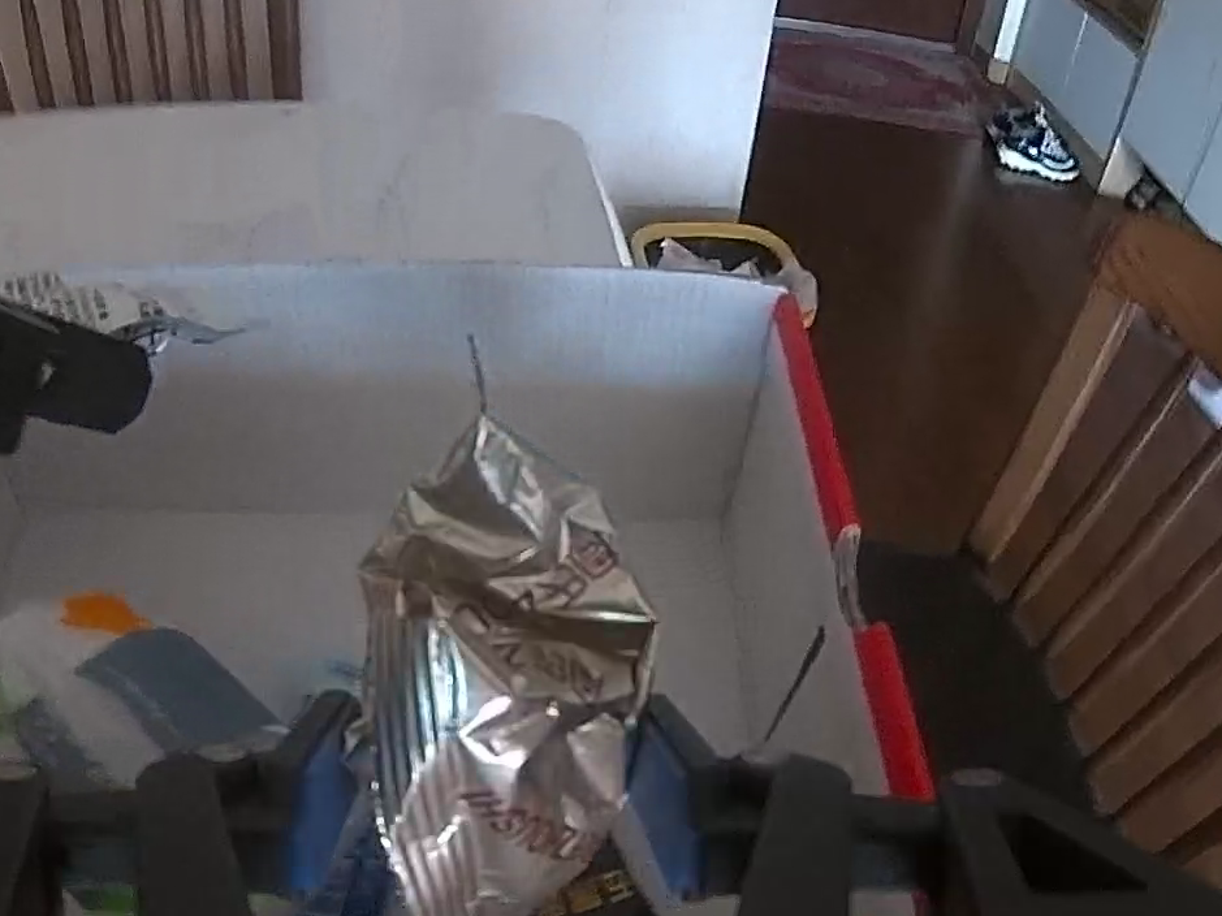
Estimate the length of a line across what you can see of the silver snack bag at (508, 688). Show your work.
Physical size ≈ 3.7 cm
Endpoints: (367, 697), (650, 680)
Size in the image = √((650 - 367)² + (697 - 680)²) = 284 px
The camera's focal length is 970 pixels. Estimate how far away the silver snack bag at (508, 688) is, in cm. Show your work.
Depth = focal length · physical size / size in the image = 970 · 3.7 / 284 = 12.6 cm
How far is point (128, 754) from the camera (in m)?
0.223
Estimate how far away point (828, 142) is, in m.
2.153
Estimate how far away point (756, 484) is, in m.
0.306
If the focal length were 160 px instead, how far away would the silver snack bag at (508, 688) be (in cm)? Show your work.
Depth = focal length · physical size / size in the image = 160 · 3.7 / 284 = 2.1 cm
